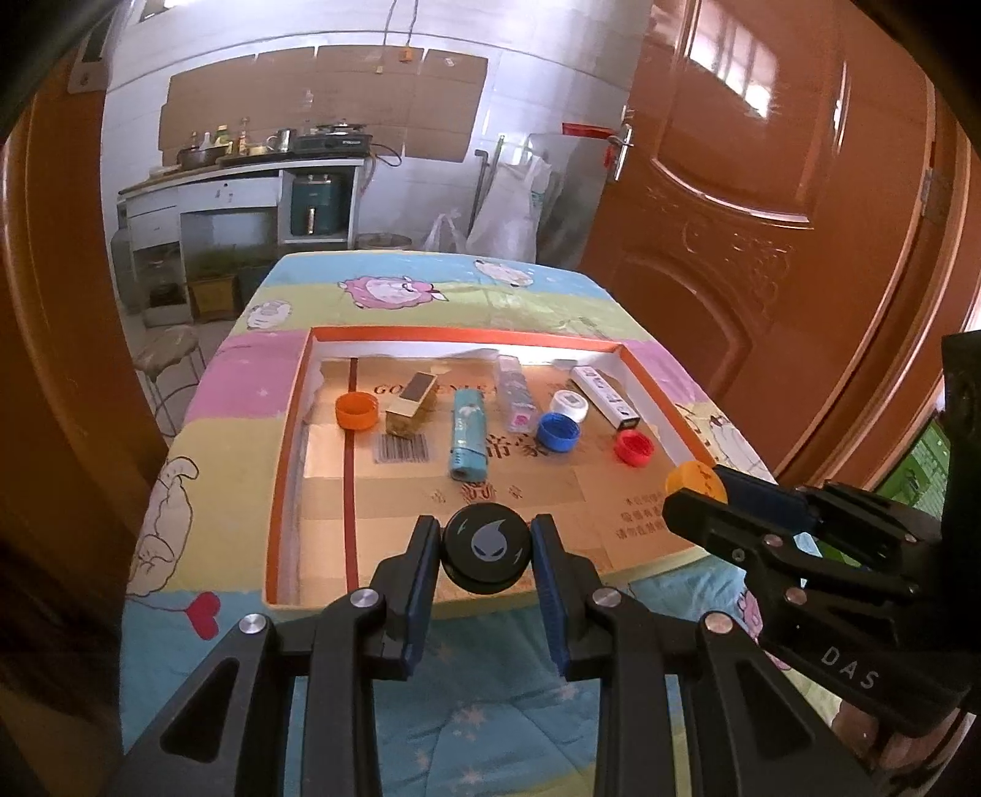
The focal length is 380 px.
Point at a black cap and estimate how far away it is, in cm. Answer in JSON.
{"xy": [487, 547], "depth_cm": 11.4}
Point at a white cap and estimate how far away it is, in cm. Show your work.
Location: (569, 406)
Endpoints: (551, 398), (588, 412)
Size in pixels = √((588 − 551)² + (412 − 398)²) = 40 px
True size ≈ 3.2 cm
Depth = focal length × true size / size in pixels = 380 × 3.2 / 40 = 30.4 cm
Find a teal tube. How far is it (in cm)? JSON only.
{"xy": [468, 442], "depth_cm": 23.7}
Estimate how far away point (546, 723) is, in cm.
13.7
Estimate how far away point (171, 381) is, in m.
1.077
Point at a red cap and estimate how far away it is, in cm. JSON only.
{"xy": [634, 447], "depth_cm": 28.6}
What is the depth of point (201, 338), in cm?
131.1
